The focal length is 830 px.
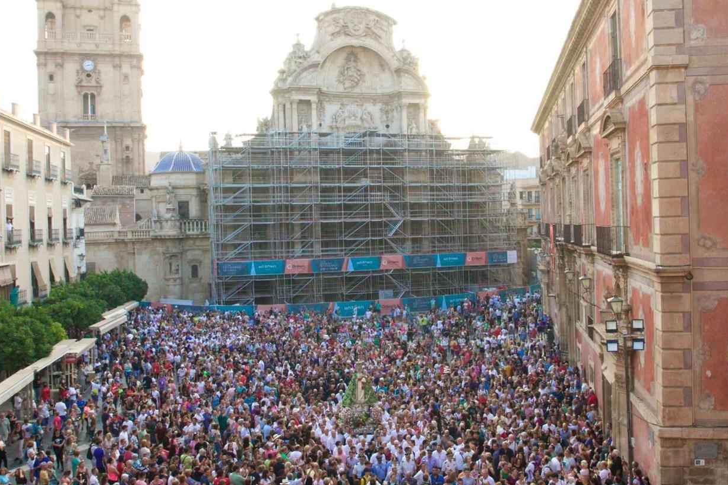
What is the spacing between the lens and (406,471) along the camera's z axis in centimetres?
1536

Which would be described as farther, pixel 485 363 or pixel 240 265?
pixel 240 265

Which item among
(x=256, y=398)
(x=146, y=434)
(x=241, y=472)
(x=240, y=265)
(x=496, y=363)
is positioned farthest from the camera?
(x=240, y=265)

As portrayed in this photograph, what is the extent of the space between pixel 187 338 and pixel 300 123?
22963mm

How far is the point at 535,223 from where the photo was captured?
65.3 metres

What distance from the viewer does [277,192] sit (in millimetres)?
46311

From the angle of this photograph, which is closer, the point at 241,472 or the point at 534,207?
the point at 241,472

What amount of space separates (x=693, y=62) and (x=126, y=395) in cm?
1635

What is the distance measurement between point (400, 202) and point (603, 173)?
28894 mm

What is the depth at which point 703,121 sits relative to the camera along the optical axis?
521 inches

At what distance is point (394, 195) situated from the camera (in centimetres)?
4783

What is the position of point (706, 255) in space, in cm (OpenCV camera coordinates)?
(548, 20, 1340)

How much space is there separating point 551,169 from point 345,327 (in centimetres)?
1080

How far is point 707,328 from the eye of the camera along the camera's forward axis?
1352 centimetres

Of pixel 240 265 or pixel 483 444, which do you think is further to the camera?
pixel 240 265

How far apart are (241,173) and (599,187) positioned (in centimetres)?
3003

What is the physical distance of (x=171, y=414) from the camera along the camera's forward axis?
19.7 meters

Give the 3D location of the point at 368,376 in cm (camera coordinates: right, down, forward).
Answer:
(12, 382, 2412)

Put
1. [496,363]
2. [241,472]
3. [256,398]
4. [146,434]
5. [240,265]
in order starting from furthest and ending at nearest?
[240,265], [496,363], [256,398], [146,434], [241,472]

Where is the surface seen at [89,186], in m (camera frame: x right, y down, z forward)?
(-21.44, -4.37, 64.21)

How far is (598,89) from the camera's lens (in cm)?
1955

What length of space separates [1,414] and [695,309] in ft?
60.7

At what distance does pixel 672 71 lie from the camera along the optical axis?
43.3 feet
